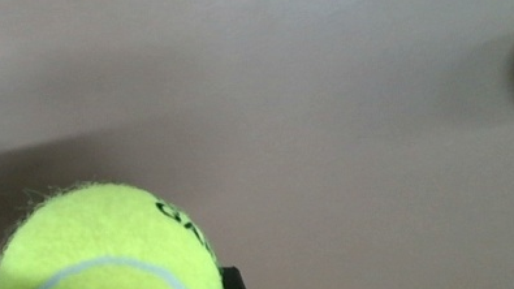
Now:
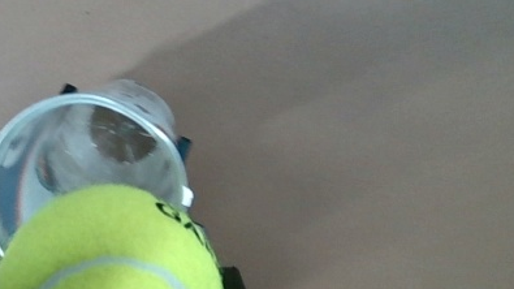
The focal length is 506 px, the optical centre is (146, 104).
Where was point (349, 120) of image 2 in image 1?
hidden
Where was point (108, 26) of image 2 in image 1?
out of view
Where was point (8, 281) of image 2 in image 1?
on the gripper
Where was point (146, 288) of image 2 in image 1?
moved
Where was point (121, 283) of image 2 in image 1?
moved
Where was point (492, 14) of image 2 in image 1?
[246, 200]
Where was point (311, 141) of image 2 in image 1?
hidden
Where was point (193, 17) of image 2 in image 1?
out of view
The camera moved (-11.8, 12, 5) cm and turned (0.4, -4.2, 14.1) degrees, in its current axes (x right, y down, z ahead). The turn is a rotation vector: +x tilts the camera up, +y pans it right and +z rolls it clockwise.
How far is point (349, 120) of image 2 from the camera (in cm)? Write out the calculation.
Match in image 1: hidden, so can't triangulate
Estimated depth ≈ 37.6 cm
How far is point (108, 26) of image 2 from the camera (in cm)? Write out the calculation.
Match in image 1: out of view, so can't triangulate
Estimated depth ≈ 37.7 cm
